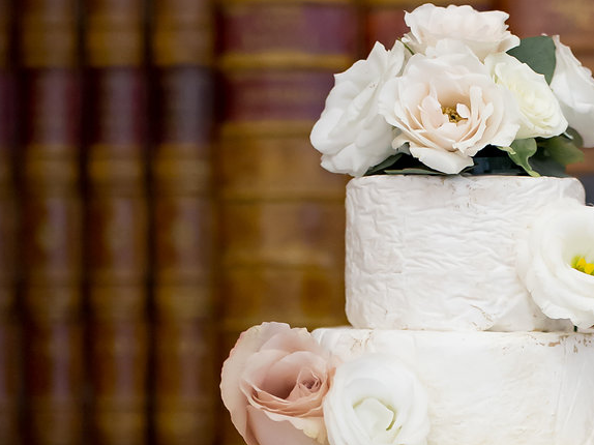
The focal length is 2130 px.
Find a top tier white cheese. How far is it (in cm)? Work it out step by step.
Pixel: (444, 250)
Edge pixels: (348, 262), (583, 199)
Apparent size = sqrt((583 - 348)^2 + (262 - 199)^2) = 243 px
True size ≈ 10.1 cm
Depth = focal length * true size / apparent size = 2130 * 10.1 / 243 = 88.5 cm
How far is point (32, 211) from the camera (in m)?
1.199
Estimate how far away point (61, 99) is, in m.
1.189
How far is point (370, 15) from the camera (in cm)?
118.2
